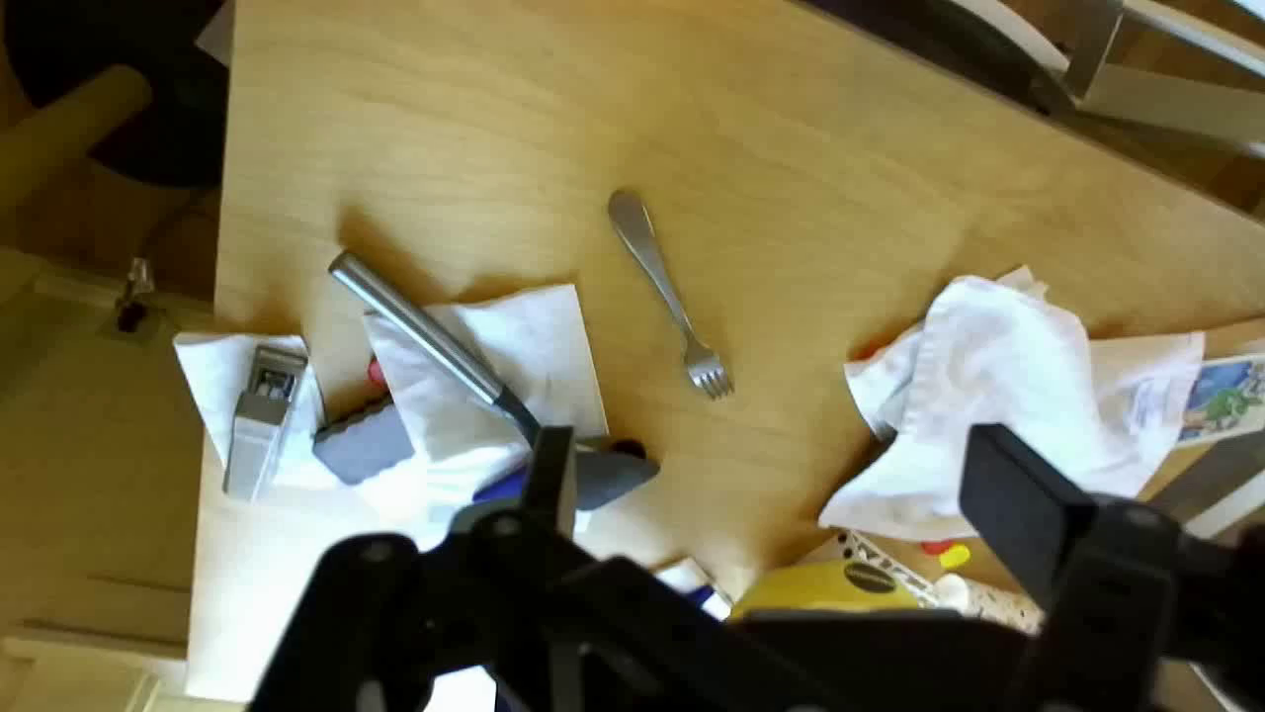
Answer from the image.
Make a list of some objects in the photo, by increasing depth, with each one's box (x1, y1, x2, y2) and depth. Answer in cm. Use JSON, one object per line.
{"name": "silver fork", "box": [608, 189, 733, 400], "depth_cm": 51.4}
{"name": "gray stapler", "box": [223, 346, 307, 501], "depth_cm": 53.0}
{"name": "white cloth", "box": [173, 332, 341, 490], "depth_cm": 55.5}
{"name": "white cloth", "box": [358, 285, 607, 519], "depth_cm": 57.4}
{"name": "gray sponge", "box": [313, 396, 414, 486], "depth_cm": 59.2}
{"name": "white cloth", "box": [818, 274, 1203, 541], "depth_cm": 62.1}
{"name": "spatula with metal handle", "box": [329, 251, 658, 510], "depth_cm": 65.4}
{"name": "metal chair", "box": [809, 0, 1265, 156], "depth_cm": 69.1}
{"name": "yellow package", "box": [729, 561, 918, 620], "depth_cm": 71.5}

